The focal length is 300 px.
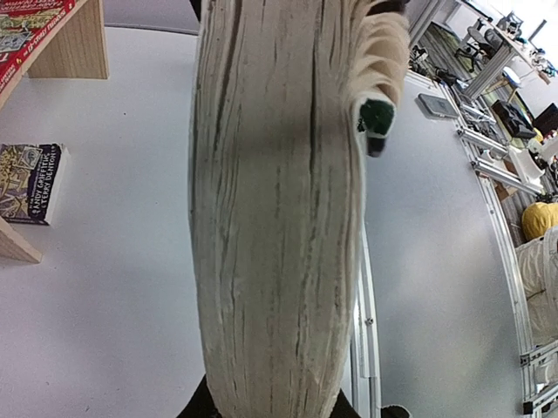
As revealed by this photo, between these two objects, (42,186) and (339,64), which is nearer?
(339,64)

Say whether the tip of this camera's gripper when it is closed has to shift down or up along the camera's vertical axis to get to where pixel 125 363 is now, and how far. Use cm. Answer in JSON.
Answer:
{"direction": "down", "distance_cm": 14.6}

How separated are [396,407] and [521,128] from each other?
4522mm

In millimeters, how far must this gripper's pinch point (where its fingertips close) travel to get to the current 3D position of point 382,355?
380

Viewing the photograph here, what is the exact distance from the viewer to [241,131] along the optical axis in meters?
0.056

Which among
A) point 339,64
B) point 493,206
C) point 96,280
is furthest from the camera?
point 493,206

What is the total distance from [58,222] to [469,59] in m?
5.574

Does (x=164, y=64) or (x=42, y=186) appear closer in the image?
(x=42, y=186)

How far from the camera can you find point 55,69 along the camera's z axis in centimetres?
45.5

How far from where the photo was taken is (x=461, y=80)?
128.41 inches

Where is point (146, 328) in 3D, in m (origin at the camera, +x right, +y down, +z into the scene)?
(-0.159, 0.159, 0.333)

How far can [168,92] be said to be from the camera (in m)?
0.531

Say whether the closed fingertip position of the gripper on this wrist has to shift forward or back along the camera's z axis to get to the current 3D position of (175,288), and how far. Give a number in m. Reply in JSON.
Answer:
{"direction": "forward", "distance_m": 0.276}

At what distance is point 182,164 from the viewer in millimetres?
463

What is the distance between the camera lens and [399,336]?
40.9 cm

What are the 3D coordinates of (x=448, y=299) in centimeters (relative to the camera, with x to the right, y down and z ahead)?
(33.1, 17.8, 46.8)

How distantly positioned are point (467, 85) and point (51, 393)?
4.602 m

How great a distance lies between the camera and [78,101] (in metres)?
0.466

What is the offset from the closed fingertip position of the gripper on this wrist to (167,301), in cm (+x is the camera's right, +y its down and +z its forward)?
(-13.5, 7.5, 26.5)

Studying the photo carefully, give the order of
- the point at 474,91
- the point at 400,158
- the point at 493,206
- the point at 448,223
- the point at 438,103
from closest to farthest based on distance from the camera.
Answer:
the point at 448,223
the point at 400,158
the point at 493,206
the point at 438,103
the point at 474,91

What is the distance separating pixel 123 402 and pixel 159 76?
1.897 feet

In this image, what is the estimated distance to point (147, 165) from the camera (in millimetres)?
444

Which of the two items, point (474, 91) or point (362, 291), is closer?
point (362, 291)

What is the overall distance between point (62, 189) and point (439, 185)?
0.746m

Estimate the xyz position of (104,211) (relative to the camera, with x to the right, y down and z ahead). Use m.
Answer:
(-0.245, 0.011, 0.389)

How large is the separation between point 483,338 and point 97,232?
2.339ft

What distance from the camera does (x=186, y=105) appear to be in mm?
525
